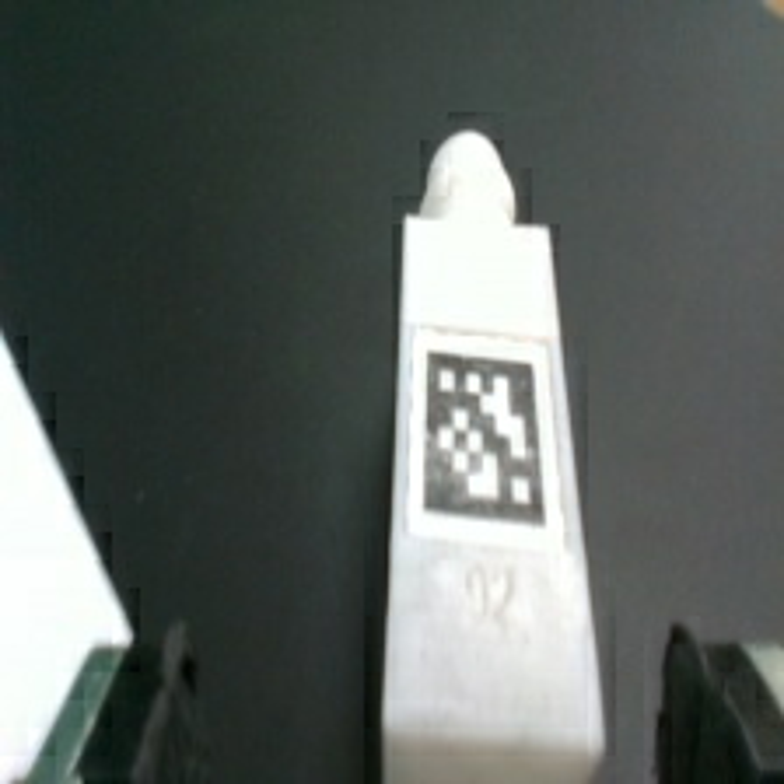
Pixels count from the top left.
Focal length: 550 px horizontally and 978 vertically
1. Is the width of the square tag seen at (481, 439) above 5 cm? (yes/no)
no
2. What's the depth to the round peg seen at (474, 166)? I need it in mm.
129 mm
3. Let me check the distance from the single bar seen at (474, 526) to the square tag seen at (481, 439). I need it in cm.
1.0 cm
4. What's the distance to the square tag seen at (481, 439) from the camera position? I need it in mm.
95 mm
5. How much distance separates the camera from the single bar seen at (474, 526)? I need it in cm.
8.9 cm
